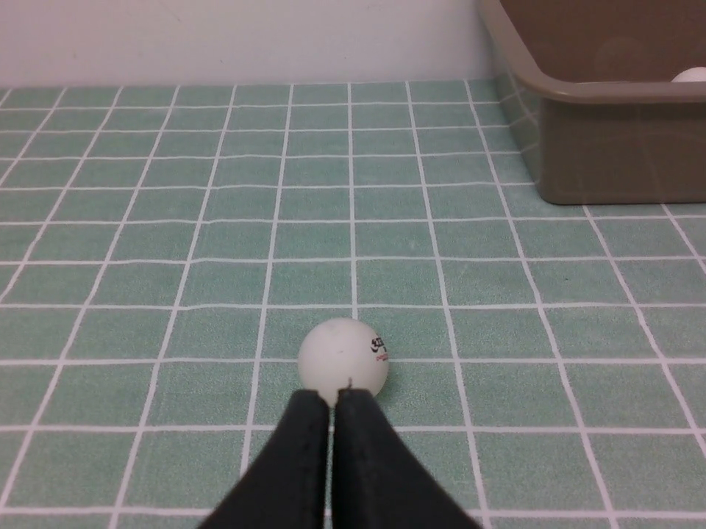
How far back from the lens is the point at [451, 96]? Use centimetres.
51.9 cm.
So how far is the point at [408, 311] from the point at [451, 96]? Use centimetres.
24.7 cm.
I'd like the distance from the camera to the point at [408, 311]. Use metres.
0.332 m.
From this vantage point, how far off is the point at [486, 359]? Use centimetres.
30.7 cm.
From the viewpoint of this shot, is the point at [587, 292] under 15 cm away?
No.
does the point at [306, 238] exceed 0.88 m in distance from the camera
No.
